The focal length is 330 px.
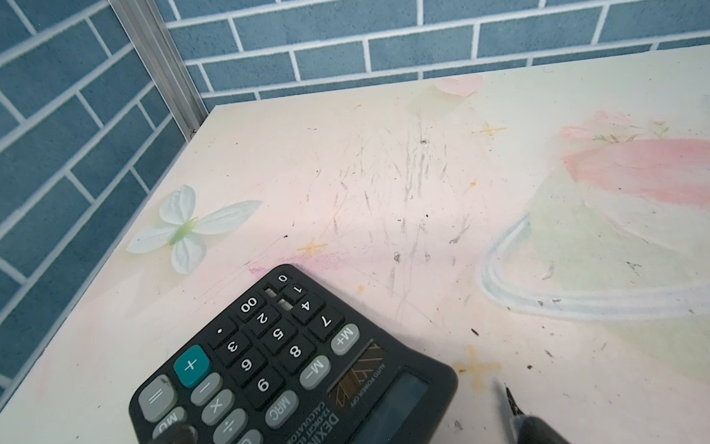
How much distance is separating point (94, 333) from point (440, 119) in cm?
34.0

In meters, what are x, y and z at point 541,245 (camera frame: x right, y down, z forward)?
(0.124, 0.016, 0.220)

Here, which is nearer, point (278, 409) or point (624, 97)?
point (278, 409)

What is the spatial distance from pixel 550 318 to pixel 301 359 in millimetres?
140

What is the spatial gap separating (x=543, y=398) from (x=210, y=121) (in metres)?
0.440

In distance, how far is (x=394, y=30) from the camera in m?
0.386

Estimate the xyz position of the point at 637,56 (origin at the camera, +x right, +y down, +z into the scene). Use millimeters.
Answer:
(299, -162, 362)

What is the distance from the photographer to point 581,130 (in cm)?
29.5

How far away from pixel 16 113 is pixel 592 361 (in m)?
0.465

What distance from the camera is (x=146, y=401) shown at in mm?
170

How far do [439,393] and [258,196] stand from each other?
0.231m

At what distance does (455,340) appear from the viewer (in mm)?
186

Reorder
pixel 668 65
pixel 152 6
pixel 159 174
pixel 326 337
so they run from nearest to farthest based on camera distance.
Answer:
pixel 326 337, pixel 668 65, pixel 152 6, pixel 159 174

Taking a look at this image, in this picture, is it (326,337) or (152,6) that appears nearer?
(326,337)

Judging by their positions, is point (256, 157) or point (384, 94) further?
point (384, 94)

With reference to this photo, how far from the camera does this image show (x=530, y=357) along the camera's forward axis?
173mm

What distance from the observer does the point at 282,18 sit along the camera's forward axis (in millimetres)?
391

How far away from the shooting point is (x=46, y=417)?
0.193m

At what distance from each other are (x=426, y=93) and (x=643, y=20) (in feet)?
0.744

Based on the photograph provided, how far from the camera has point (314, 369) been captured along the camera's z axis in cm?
16.0

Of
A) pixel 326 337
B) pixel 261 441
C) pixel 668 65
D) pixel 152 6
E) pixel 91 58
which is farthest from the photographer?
pixel 152 6

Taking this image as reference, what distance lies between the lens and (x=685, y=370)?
15.8cm

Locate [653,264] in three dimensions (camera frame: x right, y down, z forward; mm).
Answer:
(180, 25, 198)
